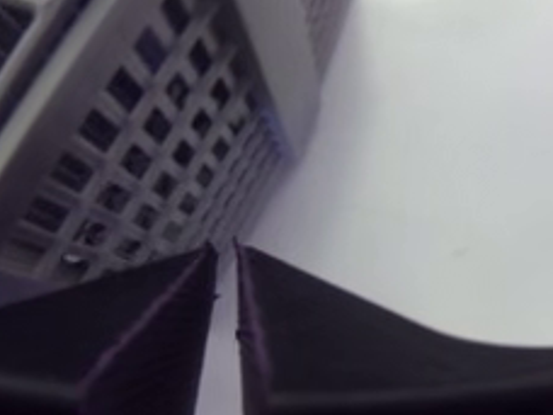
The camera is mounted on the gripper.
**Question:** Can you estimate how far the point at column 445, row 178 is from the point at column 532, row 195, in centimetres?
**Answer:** around 2.9 cm

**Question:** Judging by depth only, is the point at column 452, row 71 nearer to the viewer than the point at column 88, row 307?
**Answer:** no

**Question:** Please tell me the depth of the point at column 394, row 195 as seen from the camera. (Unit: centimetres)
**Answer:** around 16.7 cm

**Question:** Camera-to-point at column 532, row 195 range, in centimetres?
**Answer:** around 15.9 cm

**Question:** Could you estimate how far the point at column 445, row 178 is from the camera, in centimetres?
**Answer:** around 16.5 cm

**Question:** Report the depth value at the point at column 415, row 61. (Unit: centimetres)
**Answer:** around 17.5 cm

